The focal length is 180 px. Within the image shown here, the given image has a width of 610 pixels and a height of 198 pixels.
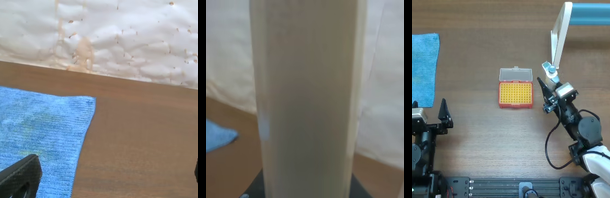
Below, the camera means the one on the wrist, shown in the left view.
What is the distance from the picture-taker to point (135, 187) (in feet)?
0.861

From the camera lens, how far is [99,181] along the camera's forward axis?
0.875 feet

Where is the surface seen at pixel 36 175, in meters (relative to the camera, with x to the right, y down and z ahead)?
(-0.034, 0.041, 0.098)

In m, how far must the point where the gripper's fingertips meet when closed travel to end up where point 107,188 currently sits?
0.188

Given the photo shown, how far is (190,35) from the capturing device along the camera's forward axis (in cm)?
51.9

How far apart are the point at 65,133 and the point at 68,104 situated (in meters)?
0.099

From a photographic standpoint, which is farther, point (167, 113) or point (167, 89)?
point (167, 89)

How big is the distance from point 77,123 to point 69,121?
0.015 meters

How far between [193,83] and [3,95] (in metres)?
0.566

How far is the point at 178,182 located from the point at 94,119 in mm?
203

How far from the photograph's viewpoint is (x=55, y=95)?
17.91 inches

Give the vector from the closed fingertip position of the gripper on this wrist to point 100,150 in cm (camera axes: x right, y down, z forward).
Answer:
(-0.4, 5.6, 22.4)

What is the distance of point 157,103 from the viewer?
47.6cm

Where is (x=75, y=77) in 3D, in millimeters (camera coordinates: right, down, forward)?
(-71, -65, 561)

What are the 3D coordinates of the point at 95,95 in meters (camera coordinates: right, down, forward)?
(-0.007, -0.008, 0.479)

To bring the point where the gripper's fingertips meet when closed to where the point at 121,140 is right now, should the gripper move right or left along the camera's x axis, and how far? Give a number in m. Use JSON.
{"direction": "right", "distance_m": 0.036}

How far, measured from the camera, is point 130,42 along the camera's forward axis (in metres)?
0.550

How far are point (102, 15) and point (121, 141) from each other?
379 mm

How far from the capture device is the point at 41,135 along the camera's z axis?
33.8 centimetres

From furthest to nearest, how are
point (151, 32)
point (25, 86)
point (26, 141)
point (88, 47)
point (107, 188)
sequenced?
point (88, 47), point (151, 32), point (25, 86), point (26, 141), point (107, 188)

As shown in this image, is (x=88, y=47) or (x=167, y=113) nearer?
(x=167, y=113)

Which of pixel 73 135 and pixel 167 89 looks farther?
pixel 167 89

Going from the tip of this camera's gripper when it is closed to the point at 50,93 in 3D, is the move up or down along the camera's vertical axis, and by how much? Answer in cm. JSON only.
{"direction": "up", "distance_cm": 5.1}

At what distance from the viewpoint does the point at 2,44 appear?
1.969 feet

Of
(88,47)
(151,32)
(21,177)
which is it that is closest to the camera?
(21,177)

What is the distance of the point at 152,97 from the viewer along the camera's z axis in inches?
19.86

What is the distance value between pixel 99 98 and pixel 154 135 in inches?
6.90
